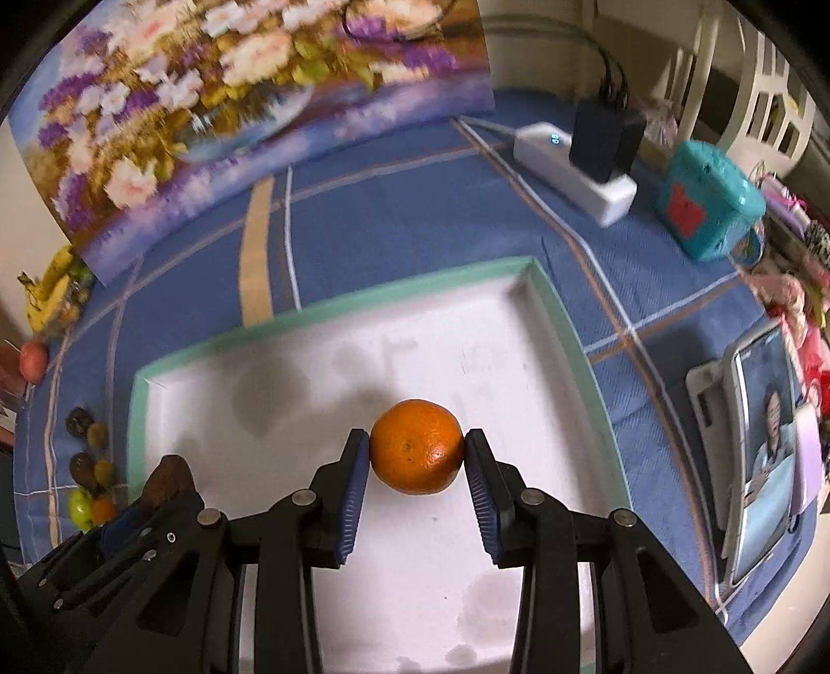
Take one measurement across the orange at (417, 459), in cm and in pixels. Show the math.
True span ≈ 3.6 cm
Edges: (417, 399), (417, 495)
Span in the image = 495 - 399 = 96 px
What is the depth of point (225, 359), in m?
0.187
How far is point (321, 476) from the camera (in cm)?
8.7
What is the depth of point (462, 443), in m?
0.114
